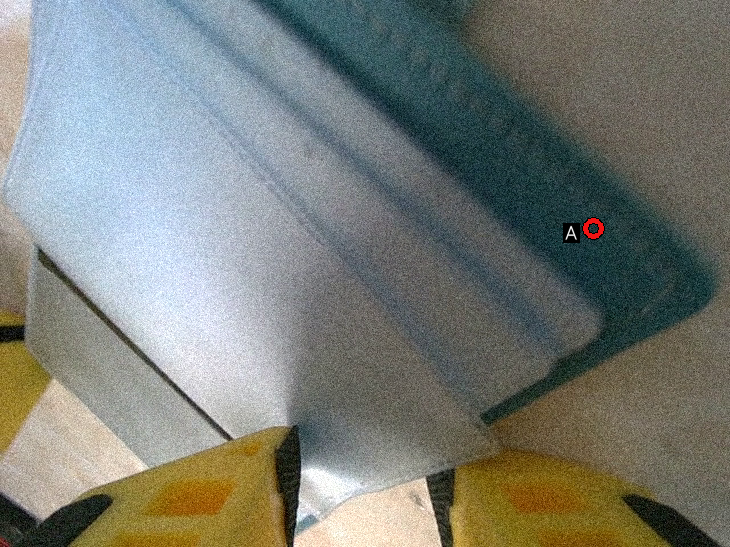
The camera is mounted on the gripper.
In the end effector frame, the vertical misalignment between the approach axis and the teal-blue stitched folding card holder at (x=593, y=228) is 2.1 inches up.
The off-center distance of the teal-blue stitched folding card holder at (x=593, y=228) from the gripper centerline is 1.1 inches to the right.
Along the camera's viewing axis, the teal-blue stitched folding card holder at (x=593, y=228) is 2.1 inches out.
